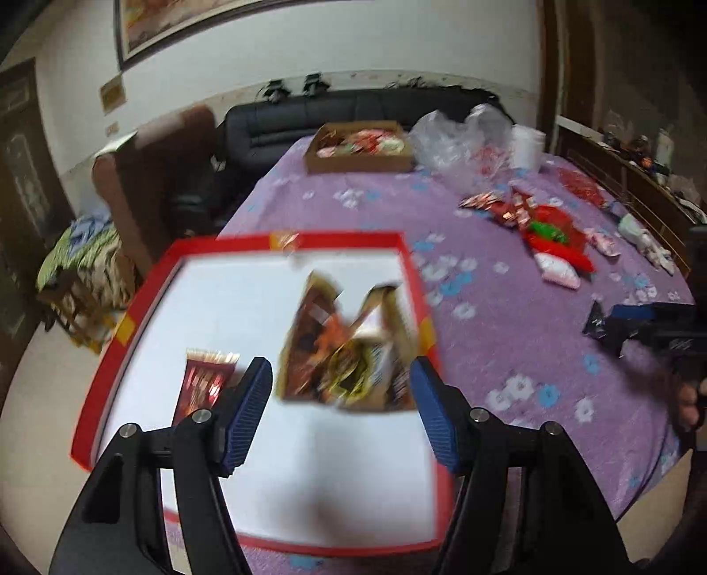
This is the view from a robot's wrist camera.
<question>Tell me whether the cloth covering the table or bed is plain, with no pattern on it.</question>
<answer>No, it has a flower pattern.</answer>
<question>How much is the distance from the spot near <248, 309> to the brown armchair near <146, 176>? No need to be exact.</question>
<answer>122 cm</answer>
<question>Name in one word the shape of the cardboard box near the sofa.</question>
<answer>Rectangular</answer>
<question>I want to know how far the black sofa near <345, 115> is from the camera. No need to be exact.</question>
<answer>131 cm</answer>
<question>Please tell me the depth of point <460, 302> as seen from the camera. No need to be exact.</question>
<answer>24 cm</answer>
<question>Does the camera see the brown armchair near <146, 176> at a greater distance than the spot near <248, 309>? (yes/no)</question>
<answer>Yes</answer>
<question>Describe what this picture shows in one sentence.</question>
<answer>A black two-fingered gripper is held over a red-framed white board with shiny wrapped packets on it, in a room with a purple floral cloth, a black sofa and a brown armchair.</answer>
